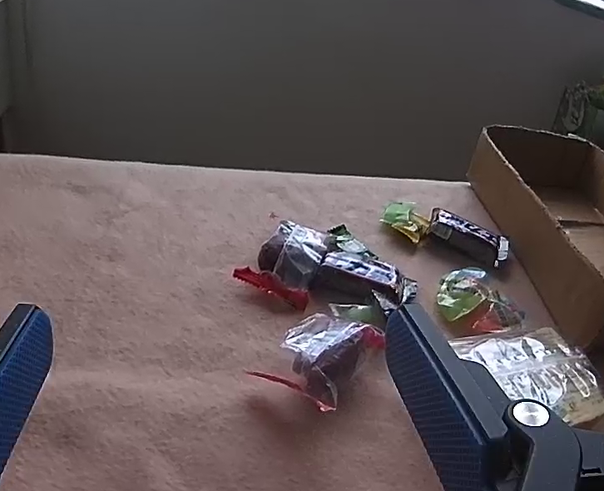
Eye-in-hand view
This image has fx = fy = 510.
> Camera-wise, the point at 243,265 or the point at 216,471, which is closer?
point at 216,471
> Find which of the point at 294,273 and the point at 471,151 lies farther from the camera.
point at 471,151
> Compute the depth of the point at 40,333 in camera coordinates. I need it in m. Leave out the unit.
0.103
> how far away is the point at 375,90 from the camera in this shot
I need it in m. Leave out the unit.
0.902
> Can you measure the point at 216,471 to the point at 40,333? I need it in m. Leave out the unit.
0.167
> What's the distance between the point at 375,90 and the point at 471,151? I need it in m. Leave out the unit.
0.271
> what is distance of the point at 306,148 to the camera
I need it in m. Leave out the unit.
0.950
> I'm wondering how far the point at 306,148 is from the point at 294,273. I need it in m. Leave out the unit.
0.632
